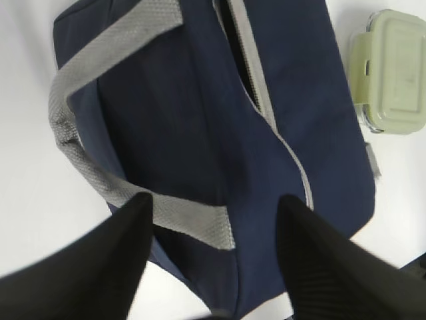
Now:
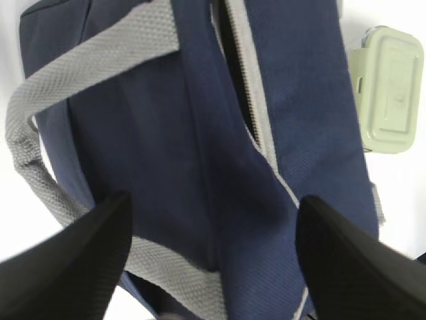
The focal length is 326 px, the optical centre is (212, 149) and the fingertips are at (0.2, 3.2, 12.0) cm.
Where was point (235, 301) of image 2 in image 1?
[239, 226]
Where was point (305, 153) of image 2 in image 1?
[301, 112]
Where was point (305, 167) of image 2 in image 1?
[302, 125]
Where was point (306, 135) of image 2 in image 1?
[301, 96]
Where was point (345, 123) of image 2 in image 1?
[337, 87]
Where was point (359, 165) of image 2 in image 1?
[351, 123]
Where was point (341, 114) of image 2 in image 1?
[332, 80]
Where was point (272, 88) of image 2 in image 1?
[268, 58]
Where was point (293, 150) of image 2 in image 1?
[289, 109]
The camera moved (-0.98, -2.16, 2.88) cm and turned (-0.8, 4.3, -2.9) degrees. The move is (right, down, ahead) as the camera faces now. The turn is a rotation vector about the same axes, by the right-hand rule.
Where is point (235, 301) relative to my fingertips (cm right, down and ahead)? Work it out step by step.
Match in image 1: (239, 226)
Lens distortion: small
Without the rotation = (239, 226) rotated by (0.8, -4.3, 2.9) degrees = (211, 222)
Shift in y = 222 − 301 = -79 px
Pixels from centre = 222 − 149 = 73 px
Depth = (focal length × move down − pixels from centre × move ahead) / shift = (326 × (-2.16) − 73 × 2.88) / (-79) = (-704.16 − 210.24) / (-79) = -914.4 / (-79) = 11.6 cm
Right of the camera = (x − centre x) × depth / focal length = (235 − 212) × 11.6 / 326 = 0.8 cm
Down from the camera = (y − centre y) × depth / focal length = (301 − 149) × 11.6 / 326 = 5.4 cm
Offset = (right, down, depth) − fingertips = (0.8, 5.4, 11.6) − (0.2, 3.2, 12.0) = (0.6, 2.2, -0.4) cm
Would closing now pinch that exact spot? no
